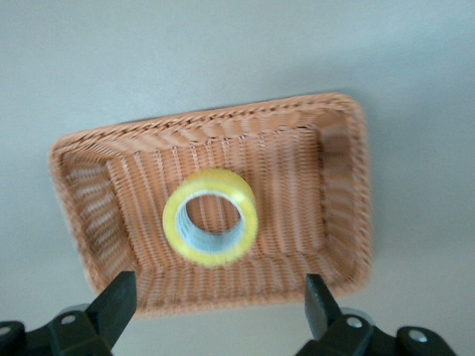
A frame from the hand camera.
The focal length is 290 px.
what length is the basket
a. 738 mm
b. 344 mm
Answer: b
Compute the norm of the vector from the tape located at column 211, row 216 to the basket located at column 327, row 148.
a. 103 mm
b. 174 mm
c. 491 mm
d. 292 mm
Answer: b
